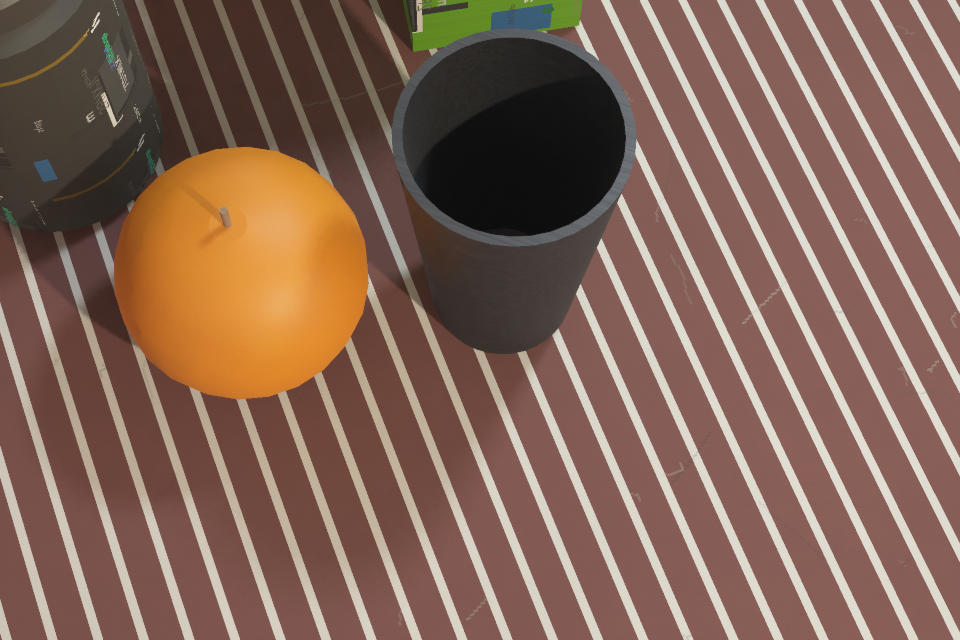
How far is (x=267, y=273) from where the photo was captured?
1.608 feet

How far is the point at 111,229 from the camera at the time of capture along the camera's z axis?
573mm

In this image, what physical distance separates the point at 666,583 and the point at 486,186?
143 mm

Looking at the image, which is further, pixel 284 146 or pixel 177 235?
pixel 284 146

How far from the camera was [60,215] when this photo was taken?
1.817ft

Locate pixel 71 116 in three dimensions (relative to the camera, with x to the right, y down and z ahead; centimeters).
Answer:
(-12.6, -6.3, 50.3)

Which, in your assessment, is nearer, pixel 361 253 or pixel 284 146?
pixel 361 253

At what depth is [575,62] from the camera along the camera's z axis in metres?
0.473

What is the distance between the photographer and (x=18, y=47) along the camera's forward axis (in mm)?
461

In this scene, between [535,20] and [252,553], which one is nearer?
[252,553]

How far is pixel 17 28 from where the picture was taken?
459 mm

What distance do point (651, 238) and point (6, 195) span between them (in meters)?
0.220

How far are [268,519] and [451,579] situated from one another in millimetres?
63

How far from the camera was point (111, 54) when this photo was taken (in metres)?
0.501

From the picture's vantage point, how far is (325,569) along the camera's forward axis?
0.530m

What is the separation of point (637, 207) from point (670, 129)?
0.111ft

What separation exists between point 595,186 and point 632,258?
0.073m

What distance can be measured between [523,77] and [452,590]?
0.166 meters

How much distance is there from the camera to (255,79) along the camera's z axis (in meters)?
0.595

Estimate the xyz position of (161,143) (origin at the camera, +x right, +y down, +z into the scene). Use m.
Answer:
(-0.113, -0.062, 0.577)

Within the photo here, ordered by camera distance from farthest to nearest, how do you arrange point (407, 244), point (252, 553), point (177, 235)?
point (407, 244)
point (252, 553)
point (177, 235)

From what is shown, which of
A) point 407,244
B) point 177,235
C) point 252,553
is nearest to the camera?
point 177,235

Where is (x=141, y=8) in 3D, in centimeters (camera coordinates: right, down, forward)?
(-12.6, -11.6, 60.5)
